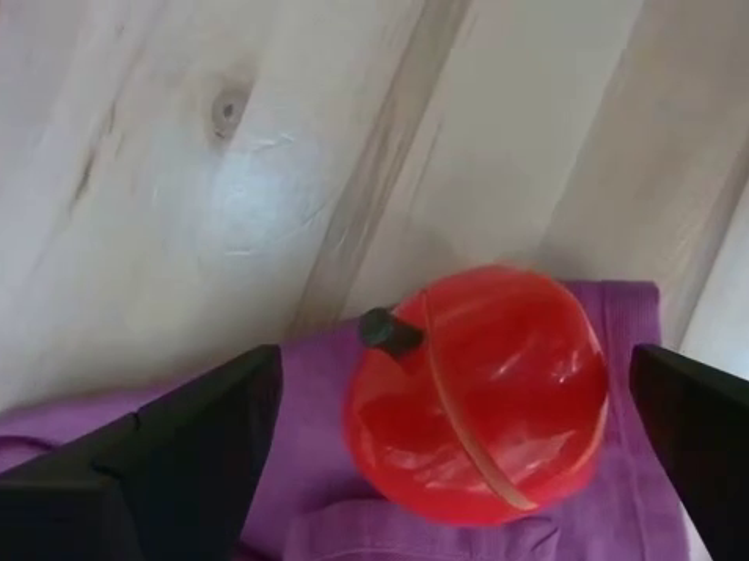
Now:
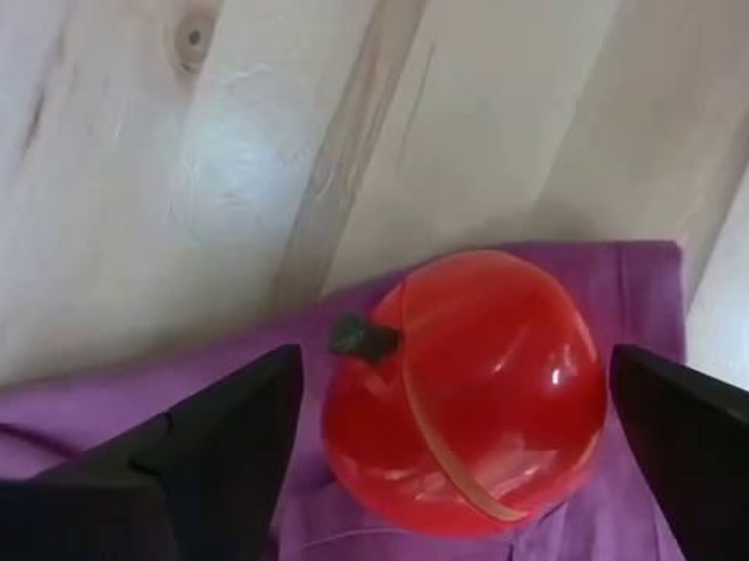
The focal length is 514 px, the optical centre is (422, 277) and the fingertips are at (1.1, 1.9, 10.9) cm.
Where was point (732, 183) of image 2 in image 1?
[716, 240]
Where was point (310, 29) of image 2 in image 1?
[330, 105]
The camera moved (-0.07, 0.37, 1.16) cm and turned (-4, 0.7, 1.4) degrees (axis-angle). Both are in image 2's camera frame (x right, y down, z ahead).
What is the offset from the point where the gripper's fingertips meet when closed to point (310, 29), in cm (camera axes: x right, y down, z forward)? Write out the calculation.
Match in image 1: (330, 105)
Lens distortion: small
Without the rotation = (330, 105) rotated by (4, -0.7, -1.4) degrees = (316, 66)
Disparity in y = 66 - 29 = 37 px
Pixels from centre = 66 - 277 = -211 px
Depth = (focal length * move down - pixels from centre * move ahead) / disparity = (514 * 0.37 - (-211) * 1.16) / 37 = (190.18 - (-244.76)) / 37 = 434.94 / 37 = 11.8 cm
Right of the camera = (x - centre x) * depth / focal length = (310 - 422) * 11.8 / 514 = -2.6 cm
Down from the camera = (y - centre y) * depth / focal length = (29 - 277) * 11.8 / 514 = -5.7 cm
From the fingertips = (right, down, depth) - fingertips = (-2.6, -5.7, 11.8) - (1.1, 1.9, 10.9) = (-3.7, -7.6, 0.9) cm
If I closed now, would that point be between the fingertips? no
